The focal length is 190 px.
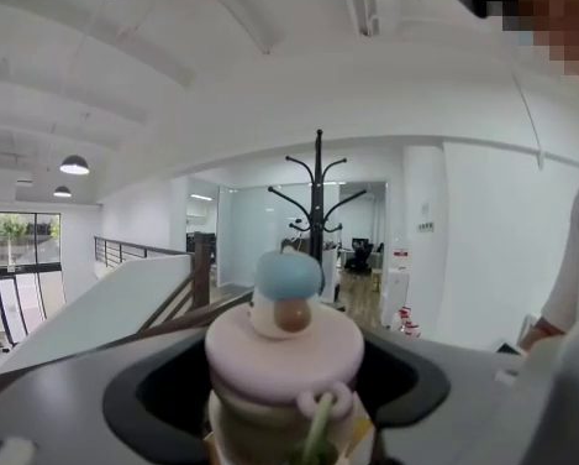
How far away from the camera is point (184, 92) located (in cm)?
242.7

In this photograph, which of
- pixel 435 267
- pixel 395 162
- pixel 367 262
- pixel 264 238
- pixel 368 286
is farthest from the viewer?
pixel 367 262

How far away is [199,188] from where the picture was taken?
12.462 ft

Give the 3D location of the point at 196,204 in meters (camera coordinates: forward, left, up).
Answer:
(3.982, 2.123, 0.656)

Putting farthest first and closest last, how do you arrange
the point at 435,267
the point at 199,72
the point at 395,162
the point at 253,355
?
1. the point at 395,162
2. the point at 199,72
3. the point at 435,267
4. the point at 253,355

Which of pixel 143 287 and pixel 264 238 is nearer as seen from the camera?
pixel 143 287

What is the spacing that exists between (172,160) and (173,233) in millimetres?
1239

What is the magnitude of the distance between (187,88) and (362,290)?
541.9 cm

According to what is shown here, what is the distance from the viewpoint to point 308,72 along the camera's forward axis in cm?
164.3

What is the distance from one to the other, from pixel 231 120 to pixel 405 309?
3.015 m

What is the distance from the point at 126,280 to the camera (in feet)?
4.794

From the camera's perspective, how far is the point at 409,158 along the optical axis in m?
2.505

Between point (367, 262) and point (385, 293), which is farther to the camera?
point (367, 262)

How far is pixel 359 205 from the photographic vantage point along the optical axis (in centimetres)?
467.8

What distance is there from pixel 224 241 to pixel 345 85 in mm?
3680

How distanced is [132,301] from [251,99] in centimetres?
259.6

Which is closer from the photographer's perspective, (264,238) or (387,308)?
(387,308)

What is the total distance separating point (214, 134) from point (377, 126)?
6.116 feet

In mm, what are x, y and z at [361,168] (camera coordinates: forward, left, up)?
(3239, -1312, 1165)

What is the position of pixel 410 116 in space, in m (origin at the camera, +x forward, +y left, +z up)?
(1.289, -1.021, 0.971)

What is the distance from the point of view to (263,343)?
81mm

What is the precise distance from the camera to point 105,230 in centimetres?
407.2

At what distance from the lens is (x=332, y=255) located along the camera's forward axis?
3.589m
